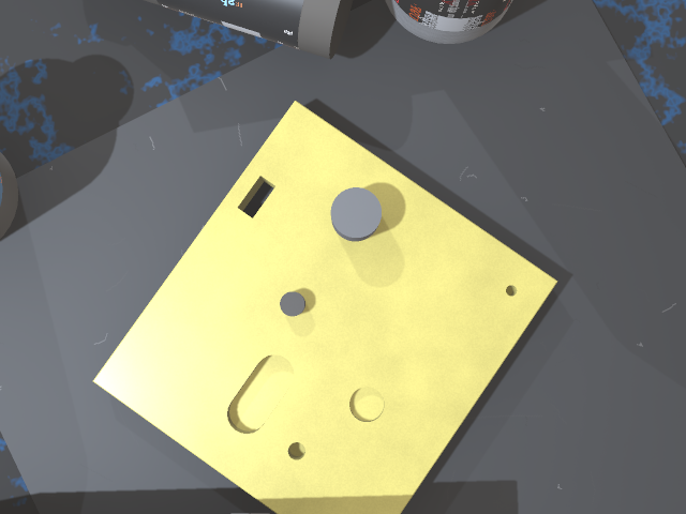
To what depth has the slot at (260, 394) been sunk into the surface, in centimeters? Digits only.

0.6

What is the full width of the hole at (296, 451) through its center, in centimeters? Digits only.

0.8

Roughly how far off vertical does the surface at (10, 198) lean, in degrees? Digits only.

0

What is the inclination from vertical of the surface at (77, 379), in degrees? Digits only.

90

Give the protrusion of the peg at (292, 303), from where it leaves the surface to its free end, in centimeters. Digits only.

0.7

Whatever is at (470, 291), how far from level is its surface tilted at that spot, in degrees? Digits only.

0

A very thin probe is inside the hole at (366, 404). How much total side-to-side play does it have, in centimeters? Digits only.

1.6

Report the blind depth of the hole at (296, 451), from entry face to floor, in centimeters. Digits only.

0.7

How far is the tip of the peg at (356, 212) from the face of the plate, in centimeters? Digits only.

1.6

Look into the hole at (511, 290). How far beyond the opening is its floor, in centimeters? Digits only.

0.8

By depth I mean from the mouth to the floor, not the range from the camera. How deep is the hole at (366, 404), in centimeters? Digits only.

0.3

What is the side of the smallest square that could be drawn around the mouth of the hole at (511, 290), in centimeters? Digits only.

0.5

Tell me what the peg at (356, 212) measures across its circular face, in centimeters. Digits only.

2.2

